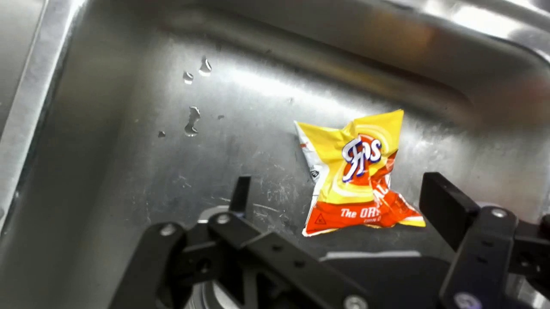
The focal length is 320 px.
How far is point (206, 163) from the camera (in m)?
0.34
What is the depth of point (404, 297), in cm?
8.1
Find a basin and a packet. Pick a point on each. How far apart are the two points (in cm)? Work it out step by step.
Basin: pixel (117, 165), depth ~ 33.5 cm
Packet: pixel (350, 153), depth ~ 31.9 cm
Gap in the image plane ~ 24.4 cm
Depth gap = 33.5 - 31.9 = 1.6 cm
Straight-line distance = sqrt(gap in the image plane**2 + depth gap**2) = sqrt(24.4**2 + 1.6**2) = 24.5 cm
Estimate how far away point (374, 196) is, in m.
0.32
